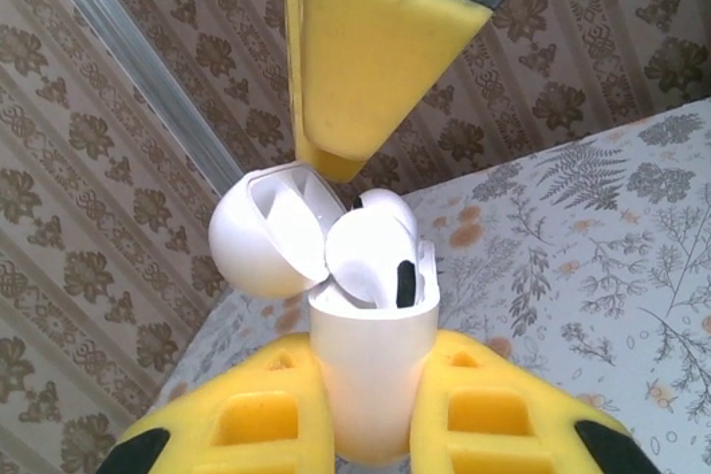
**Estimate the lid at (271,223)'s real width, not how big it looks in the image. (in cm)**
approx. 1.9 centimeters

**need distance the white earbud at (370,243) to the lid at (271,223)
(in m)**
approx. 0.016 meters

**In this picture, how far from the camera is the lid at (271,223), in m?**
approx. 0.083 meters

